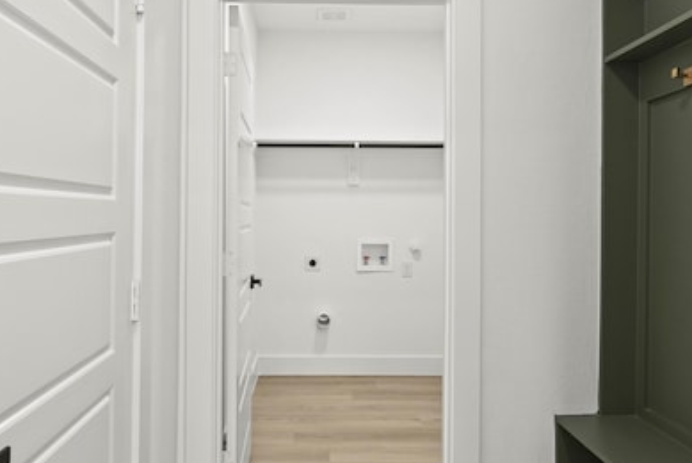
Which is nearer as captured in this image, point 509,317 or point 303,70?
point 509,317

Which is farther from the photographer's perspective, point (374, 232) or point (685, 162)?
point (374, 232)

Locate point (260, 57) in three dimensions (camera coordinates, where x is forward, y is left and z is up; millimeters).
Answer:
(4871, 639, 1296)

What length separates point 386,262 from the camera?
501 cm

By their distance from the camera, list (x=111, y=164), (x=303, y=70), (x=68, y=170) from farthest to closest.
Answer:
(x=303, y=70)
(x=111, y=164)
(x=68, y=170)

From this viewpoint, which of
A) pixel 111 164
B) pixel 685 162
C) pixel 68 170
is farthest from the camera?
pixel 685 162

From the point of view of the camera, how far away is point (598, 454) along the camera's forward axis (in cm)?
196

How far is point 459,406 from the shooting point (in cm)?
229

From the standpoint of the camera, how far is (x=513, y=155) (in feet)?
7.52

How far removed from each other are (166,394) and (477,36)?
1564 mm

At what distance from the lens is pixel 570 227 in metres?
2.32

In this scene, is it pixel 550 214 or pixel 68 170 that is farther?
pixel 550 214

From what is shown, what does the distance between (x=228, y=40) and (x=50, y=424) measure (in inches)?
65.0

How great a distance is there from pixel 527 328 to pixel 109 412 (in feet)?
4.63

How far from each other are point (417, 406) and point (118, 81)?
10.7ft

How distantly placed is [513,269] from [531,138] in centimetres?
46

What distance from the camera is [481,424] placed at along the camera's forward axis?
231 centimetres

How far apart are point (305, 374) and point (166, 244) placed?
3166 mm

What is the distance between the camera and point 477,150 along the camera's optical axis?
7.43 feet

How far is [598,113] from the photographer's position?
231cm

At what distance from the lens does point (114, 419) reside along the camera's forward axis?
160 centimetres

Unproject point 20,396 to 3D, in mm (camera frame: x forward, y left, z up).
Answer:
(1110, 552, -279)

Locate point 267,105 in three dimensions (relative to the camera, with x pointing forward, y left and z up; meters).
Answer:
(4.90, 0.59, 0.94)
